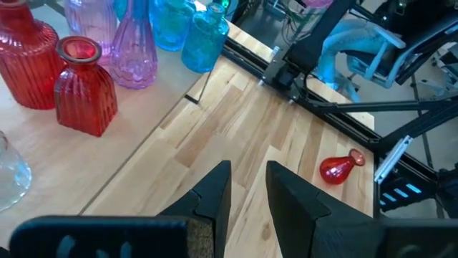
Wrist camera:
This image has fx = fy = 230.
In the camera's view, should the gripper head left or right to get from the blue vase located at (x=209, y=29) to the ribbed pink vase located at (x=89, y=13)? Left
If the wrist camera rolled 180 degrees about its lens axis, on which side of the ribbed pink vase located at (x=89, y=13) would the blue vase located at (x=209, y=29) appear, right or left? Left
